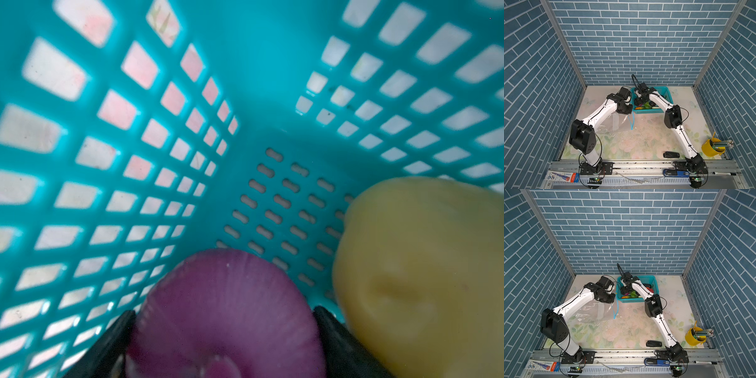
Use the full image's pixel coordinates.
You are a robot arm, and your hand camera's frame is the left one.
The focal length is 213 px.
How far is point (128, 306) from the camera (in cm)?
12.3
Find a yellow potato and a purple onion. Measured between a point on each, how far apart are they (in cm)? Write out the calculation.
Yellow potato: pixel (424, 277), depth ~ 6.5 cm
Purple onion: pixel (224, 295), depth ~ 7.2 cm
Difference across the image ~ 6.1 cm
Depth difference = 7.2 - 6.5 = 0.7 cm
Total distance = sqrt(difference across the image**2 + depth difference**2) = sqrt(6.1**2 + 0.7**2) = 6.1 cm
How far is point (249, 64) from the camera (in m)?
0.082
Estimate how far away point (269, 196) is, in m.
0.117
